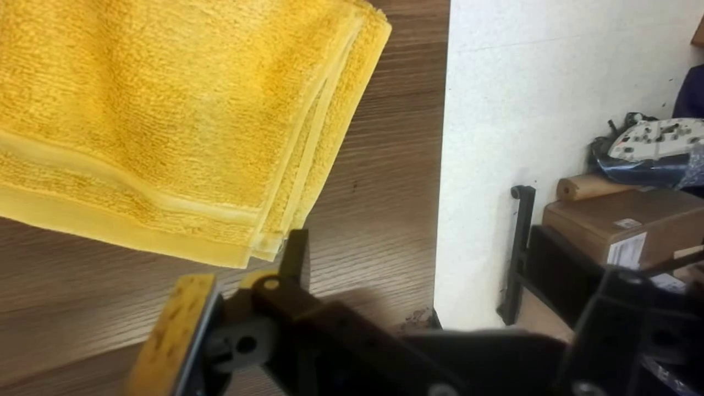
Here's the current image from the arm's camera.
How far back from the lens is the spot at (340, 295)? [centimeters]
31.8 cm
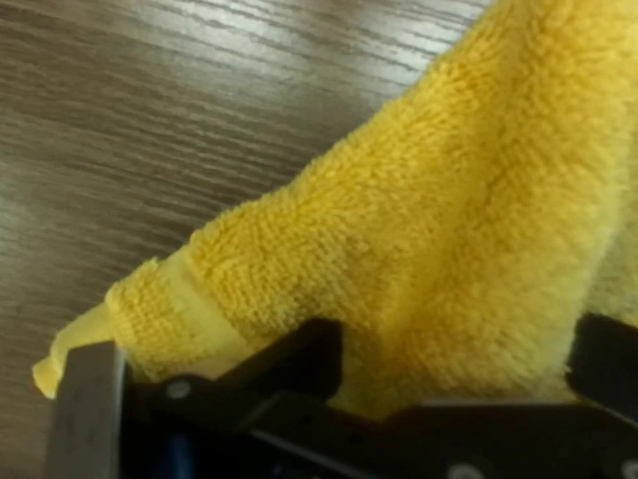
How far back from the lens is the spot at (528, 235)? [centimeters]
11.0 cm
